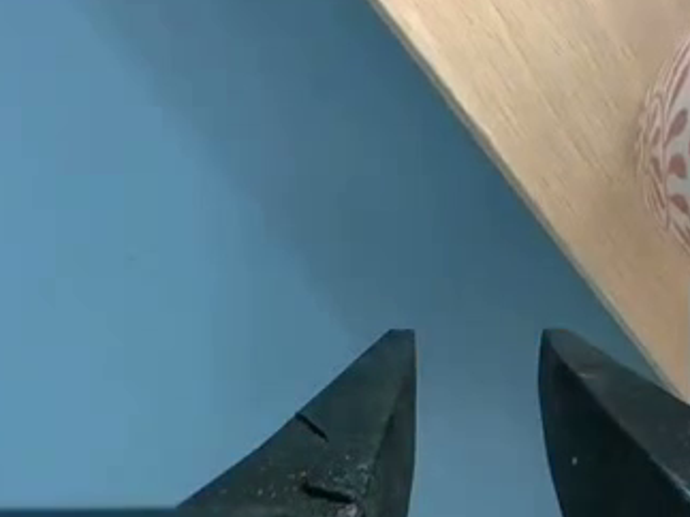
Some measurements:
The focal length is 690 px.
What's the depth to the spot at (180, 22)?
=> Approx. 19.7 cm
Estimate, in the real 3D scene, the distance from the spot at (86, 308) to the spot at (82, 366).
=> Approx. 1.7 cm
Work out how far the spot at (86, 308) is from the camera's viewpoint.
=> Approx. 20.6 cm
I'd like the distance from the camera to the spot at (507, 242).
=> Approx. 19.8 cm
